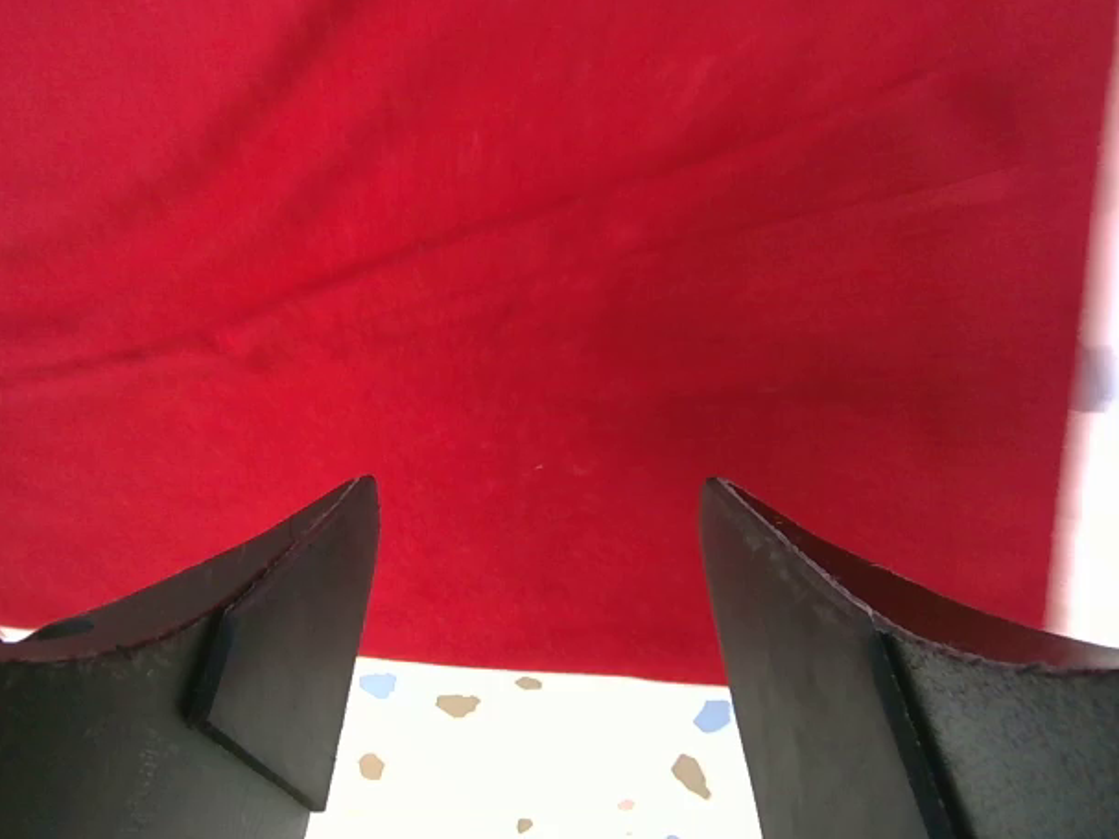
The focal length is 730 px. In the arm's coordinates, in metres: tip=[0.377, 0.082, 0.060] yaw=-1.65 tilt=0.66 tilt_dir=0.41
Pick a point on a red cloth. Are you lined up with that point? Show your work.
Red cloth: at (539, 240)
Where the gripper would land if lowered straight down: (603, 422)
Error right in the picture ≈ -0.017 m
Error up in the picture ≈ 0.047 m
Picture right, in the arm's axes = (cos(yaw), sin(yaw)) = (cos(-1.65), sin(-1.65)) = (-0.079, -0.997)
Picture up, in the arm's axes = (-sin(yaw), cos(yaw)) = (0.997, -0.079)
Move = error right × picture right + error up × picture up = -0.017 × (-0.079, -0.997) + 0.047 × (0.997, -0.079) = (0.048, 0.013) m
New position = tip + move = (0.377, 0.082) + (0.048, 0.013) = (0.425, 0.095) m
Length of the move = √(0.048² + 0.013²) = 0.050 m
Lined up (within 0.02 m)? 0.050 ≥ 0.02, so no
